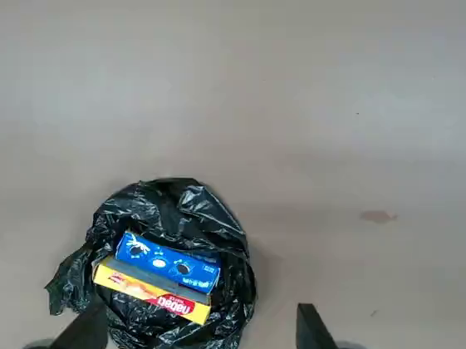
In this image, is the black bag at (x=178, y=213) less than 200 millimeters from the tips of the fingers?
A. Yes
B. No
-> B. No
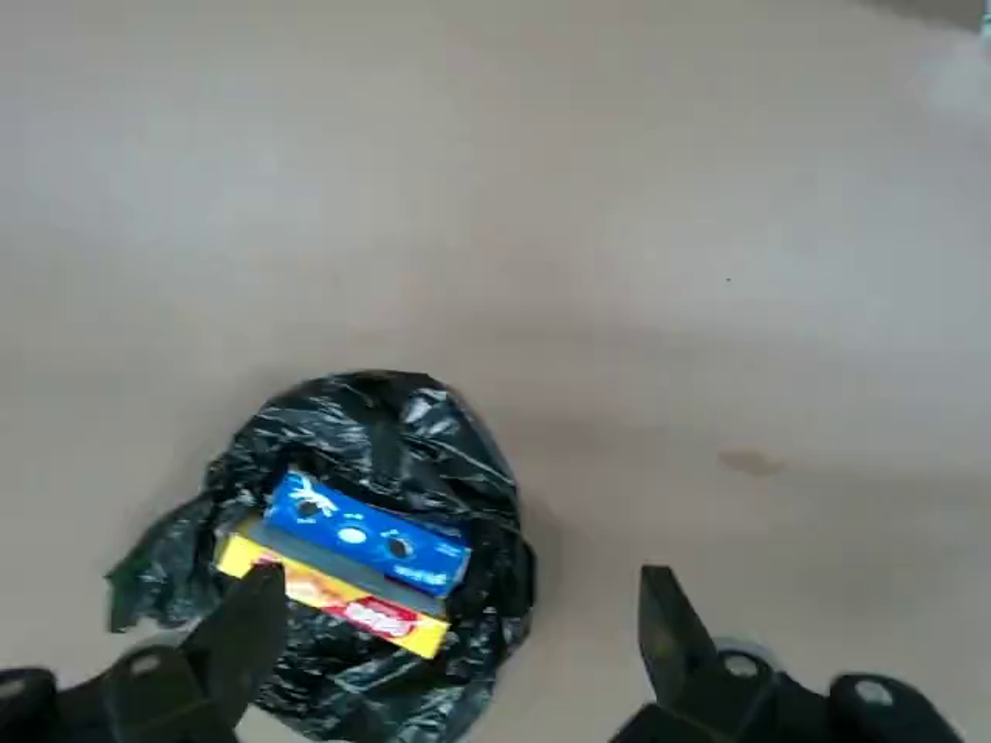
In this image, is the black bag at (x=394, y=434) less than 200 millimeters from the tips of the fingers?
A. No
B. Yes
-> A. No
